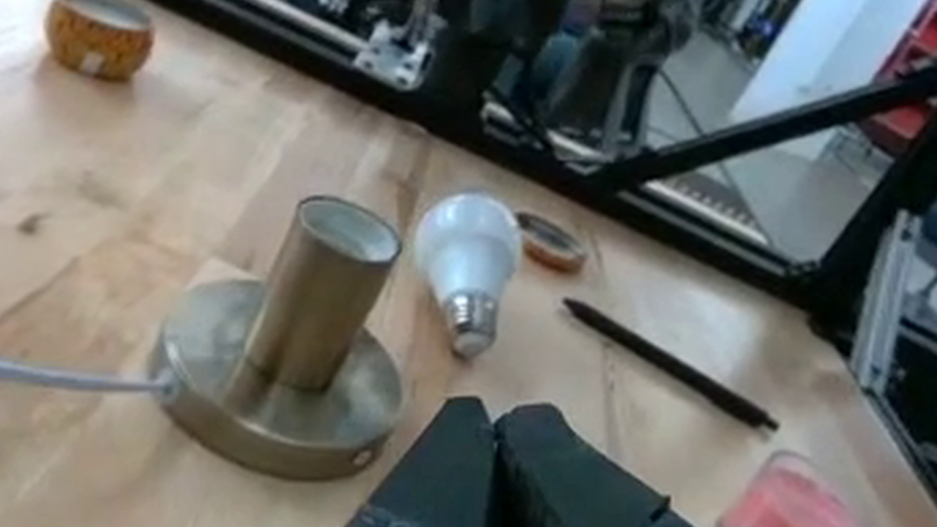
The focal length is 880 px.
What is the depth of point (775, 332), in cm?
67.2
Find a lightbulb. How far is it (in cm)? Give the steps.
Pixel: (468, 229)
Edges: (432, 288), (520, 251)
Span in the image = sqrt((520 - 432)^2 + (288 - 251)^2) = 95 px
Physical span: about 4.9 cm
Depth = focal length * physical span / span in the image = 880 * 4.9 / 95 = 45.4 cm
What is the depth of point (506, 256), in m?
0.449
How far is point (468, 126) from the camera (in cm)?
71.1
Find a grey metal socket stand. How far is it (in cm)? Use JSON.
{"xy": [275, 365], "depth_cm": 32.3}
